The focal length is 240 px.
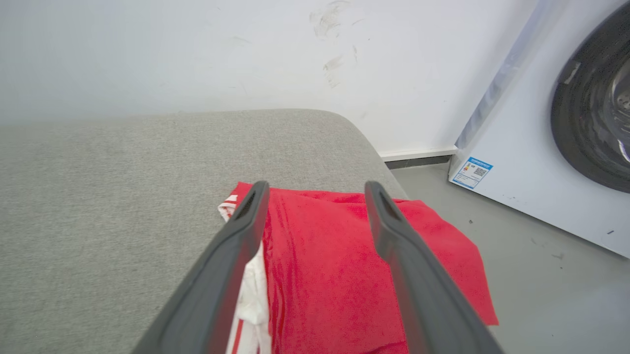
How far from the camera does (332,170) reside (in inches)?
12.16

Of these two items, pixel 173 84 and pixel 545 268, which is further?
pixel 545 268

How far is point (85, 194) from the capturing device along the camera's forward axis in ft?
0.755

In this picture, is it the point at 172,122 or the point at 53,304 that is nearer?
the point at 53,304

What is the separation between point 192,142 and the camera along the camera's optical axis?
12.32 inches

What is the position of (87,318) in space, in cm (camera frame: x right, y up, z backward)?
(-15.9, -10.1, -15.8)

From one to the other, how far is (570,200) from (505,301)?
1.286 feet

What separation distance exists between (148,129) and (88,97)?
27.6 centimetres

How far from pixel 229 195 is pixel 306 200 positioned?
83mm

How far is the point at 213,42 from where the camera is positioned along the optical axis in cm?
46.4

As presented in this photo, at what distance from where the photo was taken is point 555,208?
28.70 inches

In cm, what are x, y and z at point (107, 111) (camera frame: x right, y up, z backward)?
(-43.9, 13.4, -49.5)

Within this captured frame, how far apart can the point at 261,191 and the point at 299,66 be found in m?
0.506

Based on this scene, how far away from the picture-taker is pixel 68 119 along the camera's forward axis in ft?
1.580

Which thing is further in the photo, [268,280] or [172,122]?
[172,122]

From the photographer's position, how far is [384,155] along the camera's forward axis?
783 millimetres

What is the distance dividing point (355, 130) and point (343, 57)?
229mm

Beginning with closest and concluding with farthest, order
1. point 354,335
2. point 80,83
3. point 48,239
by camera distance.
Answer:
point 354,335 < point 48,239 < point 80,83

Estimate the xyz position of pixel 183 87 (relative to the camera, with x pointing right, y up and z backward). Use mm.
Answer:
(-279, 185, -507)

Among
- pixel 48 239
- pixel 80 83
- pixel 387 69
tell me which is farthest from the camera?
pixel 387 69

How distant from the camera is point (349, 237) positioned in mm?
199

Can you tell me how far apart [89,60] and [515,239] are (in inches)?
45.59

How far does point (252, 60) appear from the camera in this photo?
50.5 cm
